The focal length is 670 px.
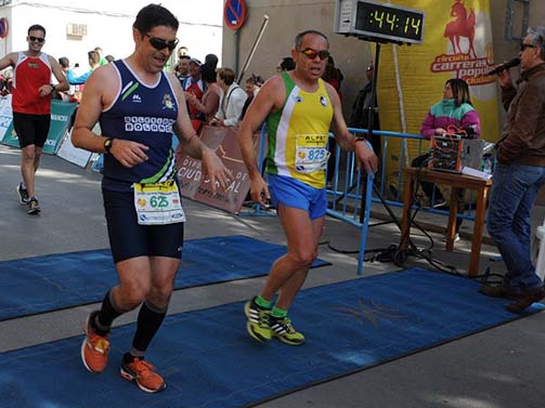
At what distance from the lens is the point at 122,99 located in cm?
346

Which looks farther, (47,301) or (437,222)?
(437,222)

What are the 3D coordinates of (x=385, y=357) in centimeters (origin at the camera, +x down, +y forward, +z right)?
(98, 427, 72)

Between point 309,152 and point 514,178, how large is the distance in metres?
2.02

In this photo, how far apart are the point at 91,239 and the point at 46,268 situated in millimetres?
1205

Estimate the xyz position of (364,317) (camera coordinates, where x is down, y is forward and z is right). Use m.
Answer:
(0.85, 5.02, 0.69)

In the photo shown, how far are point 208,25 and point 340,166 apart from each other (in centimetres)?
2114

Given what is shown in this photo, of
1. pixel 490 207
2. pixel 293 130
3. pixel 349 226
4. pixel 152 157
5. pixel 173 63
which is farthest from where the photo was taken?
pixel 173 63

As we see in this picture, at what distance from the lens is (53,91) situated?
25.6ft

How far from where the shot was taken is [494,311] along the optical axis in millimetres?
5333

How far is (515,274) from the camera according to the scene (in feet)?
17.9

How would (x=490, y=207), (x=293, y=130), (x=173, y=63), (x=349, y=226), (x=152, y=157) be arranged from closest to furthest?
(x=152, y=157)
(x=293, y=130)
(x=490, y=207)
(x=349, y=226)
(x=173, y=63)

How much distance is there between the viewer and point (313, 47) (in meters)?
4.24

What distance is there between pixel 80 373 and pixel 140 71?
172cm

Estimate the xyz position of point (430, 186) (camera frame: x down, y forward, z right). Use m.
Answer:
(-0.23, 8.87, 2.11)

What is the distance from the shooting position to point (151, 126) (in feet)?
11.6

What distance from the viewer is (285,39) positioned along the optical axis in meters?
12.8

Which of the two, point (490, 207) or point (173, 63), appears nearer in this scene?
point (490, 207)

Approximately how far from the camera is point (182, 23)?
96.3 ft

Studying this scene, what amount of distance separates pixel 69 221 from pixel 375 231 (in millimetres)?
3612

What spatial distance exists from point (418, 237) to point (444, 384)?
4.15 meters

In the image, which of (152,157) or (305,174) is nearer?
(152,157)

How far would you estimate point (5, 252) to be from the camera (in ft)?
20.6
